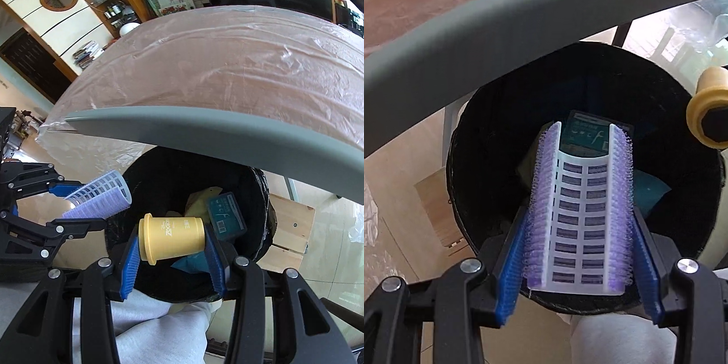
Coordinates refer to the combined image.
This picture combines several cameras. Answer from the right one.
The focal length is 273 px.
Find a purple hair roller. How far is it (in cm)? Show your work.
Pixel: (580, 216)
Opposite edges: (529, 206), (632, 210)
Size in pixels = sqrt((632 - 529)^2 + (210 - 206)^2) = 103 px
Physical size: about 3.8 cm
Distance from the camera = focal length * physical size / size in pixels = 273 * 3.8 / 103 = 10.1 cm
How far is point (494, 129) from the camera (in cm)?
25.8
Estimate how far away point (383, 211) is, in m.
0.722
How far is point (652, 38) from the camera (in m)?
1.194
